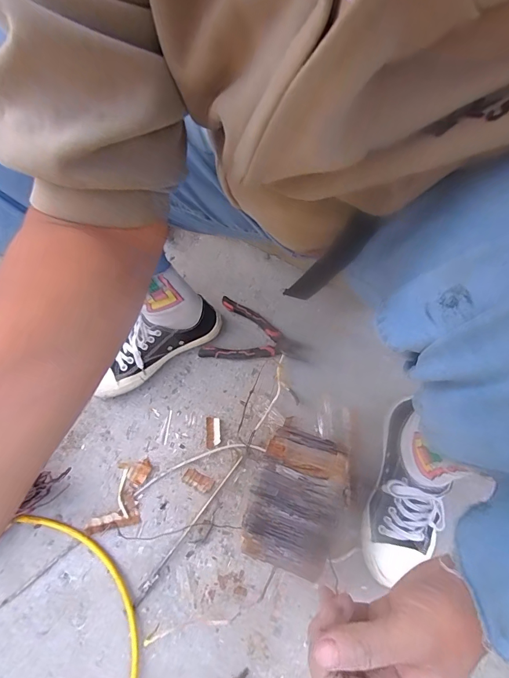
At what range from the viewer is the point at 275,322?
66.4cm

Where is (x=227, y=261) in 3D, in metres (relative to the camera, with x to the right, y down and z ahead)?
(-0.054, -0.156, 0.744)

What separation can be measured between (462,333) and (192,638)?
54.3 cm

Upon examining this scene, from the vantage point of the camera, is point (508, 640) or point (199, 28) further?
point (508, 640)

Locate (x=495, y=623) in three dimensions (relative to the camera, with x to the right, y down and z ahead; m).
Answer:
(0.134, 0.158, 0.205)

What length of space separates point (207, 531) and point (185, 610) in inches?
3.93

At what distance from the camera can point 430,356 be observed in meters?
0.19

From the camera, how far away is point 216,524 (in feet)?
1.79

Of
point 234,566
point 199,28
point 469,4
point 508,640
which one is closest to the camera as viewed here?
point 469,4

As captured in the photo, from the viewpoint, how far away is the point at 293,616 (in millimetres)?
495

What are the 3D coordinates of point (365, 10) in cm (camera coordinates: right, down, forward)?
(3.8, -11.2, 12.6)

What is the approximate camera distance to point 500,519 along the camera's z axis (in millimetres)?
236

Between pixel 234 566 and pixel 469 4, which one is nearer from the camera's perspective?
pixel 469 4

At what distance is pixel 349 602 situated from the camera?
0.26 m

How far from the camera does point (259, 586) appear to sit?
507 mm

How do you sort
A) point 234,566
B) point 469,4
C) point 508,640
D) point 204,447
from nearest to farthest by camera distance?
point 469,4, point 508,640, point 234,566, point 204,447

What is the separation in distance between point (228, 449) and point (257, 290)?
0.30 metres

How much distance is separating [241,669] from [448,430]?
461 millimetres

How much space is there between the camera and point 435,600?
21.7 cm

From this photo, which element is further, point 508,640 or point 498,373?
point 508,640

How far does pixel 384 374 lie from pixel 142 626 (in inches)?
19.90

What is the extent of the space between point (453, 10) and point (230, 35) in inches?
3.76

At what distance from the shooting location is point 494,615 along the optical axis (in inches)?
8.12
